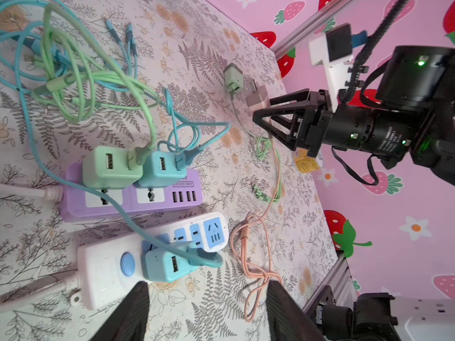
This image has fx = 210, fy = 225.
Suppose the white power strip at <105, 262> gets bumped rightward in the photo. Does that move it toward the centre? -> yes
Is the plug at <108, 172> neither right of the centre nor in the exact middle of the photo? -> yes
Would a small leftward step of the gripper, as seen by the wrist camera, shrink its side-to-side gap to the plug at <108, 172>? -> yes
